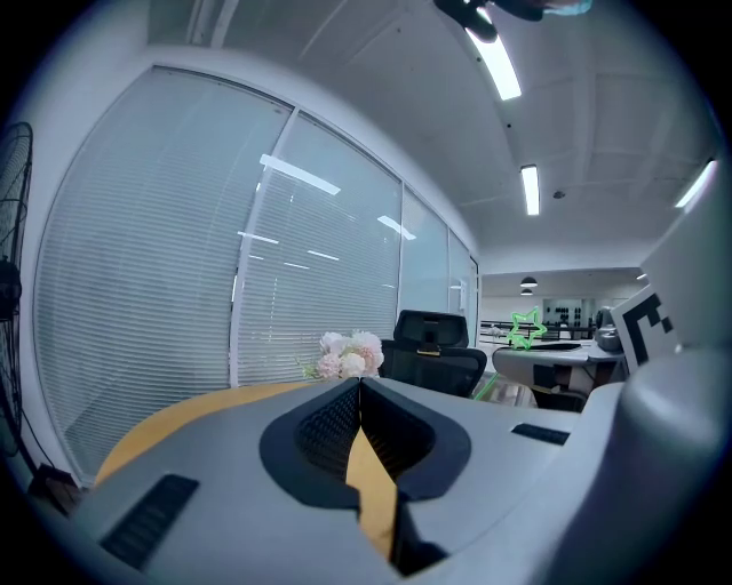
[request] What is the distance between the camera and the spot at pixel (329,149)? (Unit: millimetres) Answer in a sentence.
[reply] Relative to the camera, the spot at pixel (329,149) sits at a depth of 976 mm.
[request] Guess how far the spot at pixel (305,243) is from the lens. (Unit: millimetres) Answer in a sentence.
[reply] Measured from the camera, the spot at pixel (305,243) is 880 mm away.
[request] Please determine how far apart the spot at pixel (452,163) and the spot at pixel (329,149) are. (Unit: millimetres) Answer in a sentence.
[reply] The 3D distance between the spot at pixel (452,163) and the spot at pixel (329,149) comes to 2404 mm.
[request] Is the spot at pixel (304,328) further back in the scene than the spot at pixel (349,134)?
[reply] no
[request] Identify whichever of the spot at pixel (499,221) and the spot at pixel (264,202) lies farther from the camera. Answer in a sentence.
[reply] Of the pair the spot at pixel (499,221) and the spot at pixel (264,202), the one farther out is the spot at pixel (499,221).
